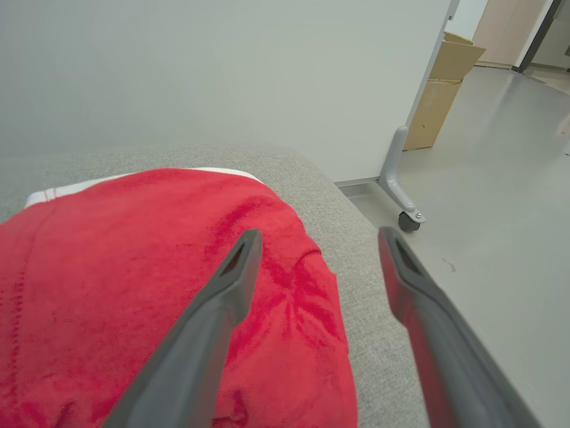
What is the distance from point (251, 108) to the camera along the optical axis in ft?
1.997

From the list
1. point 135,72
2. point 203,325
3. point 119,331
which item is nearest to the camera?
point 203,325

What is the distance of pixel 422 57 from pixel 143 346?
2.625ft

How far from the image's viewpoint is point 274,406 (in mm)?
115

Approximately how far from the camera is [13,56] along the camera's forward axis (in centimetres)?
42.6

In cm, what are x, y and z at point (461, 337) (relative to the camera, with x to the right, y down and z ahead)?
(3.9, 2.8, 6.2)

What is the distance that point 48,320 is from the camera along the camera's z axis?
11.2cm

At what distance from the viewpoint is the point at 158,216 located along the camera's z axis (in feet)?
0.509

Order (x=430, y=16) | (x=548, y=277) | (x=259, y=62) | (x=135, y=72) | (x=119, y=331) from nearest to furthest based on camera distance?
(x=119, y=331)
(x=135, y=72)
(x=259, y=62)
(x=430, y=16)
(x=548, y=277)

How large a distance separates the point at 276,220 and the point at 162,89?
460mm

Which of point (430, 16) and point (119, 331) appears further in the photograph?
point (430, 16)

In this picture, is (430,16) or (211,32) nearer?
(211,32)

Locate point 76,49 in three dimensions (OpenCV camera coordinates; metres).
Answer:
(-0.309, -0.244, 0.449)

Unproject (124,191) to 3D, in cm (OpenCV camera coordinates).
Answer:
(-8.7, -1.2, 16.6)

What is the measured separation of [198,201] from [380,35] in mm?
624

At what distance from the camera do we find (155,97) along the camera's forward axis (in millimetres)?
531

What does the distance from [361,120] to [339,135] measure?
6.9 centimetres

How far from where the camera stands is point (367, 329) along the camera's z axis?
0.180 m

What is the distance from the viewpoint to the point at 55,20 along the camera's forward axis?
1.369 ft

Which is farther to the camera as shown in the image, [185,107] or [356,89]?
[356,89]

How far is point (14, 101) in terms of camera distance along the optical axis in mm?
460

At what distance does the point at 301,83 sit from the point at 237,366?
0.599m
